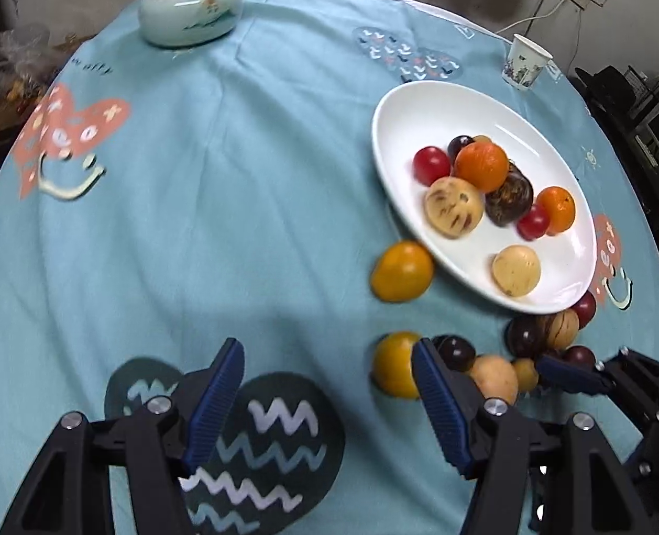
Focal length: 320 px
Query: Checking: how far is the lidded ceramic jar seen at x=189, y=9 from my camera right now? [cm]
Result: about 24 cm
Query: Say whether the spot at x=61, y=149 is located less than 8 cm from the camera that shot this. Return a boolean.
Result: false
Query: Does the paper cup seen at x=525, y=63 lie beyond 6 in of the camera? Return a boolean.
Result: true
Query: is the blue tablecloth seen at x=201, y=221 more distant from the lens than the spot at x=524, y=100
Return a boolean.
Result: false
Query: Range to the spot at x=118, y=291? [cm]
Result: about 18 cm
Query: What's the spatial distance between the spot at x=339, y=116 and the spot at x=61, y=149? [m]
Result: about 0.26 m
